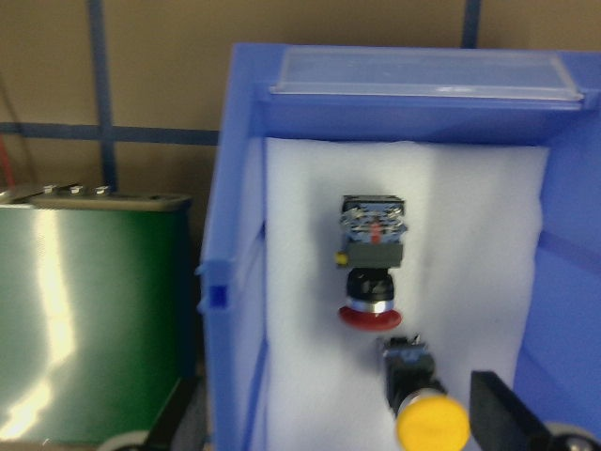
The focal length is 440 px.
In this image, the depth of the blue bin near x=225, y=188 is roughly 7.3 in.
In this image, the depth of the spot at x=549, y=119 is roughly 9.2 in.
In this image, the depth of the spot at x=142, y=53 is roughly 11.0 in.
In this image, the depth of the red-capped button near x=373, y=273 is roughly 10.1 in.
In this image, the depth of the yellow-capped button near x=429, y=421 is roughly 8.8 in.
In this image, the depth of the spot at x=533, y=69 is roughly 8.9 in.
